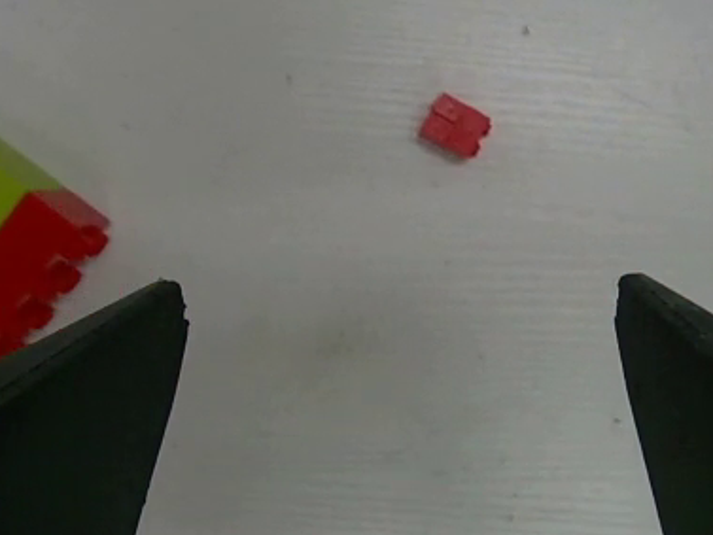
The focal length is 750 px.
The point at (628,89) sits 26.1 cm from the camera.
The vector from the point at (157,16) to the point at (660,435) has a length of 22.0 cm.
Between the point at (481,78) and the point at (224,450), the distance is 16.3 cm.
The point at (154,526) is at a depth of 28.4 cm.
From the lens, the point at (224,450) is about 28.0 cm away.
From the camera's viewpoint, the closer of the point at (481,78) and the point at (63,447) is the point at (63,447).
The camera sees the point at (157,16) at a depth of 26.3 cm.
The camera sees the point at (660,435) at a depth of 12.0 cm.
